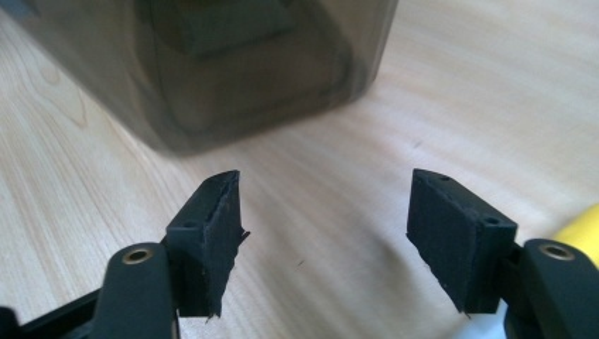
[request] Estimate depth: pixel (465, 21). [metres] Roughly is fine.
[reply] About 0.18 m
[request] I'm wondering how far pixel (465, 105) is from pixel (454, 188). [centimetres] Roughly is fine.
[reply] About 9 cm
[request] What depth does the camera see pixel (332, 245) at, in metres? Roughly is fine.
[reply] About 0.12 m
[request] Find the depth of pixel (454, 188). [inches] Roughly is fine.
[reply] About 3 in
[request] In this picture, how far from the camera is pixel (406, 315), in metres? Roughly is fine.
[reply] About 0.10 m
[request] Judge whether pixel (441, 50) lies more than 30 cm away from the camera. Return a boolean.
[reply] False
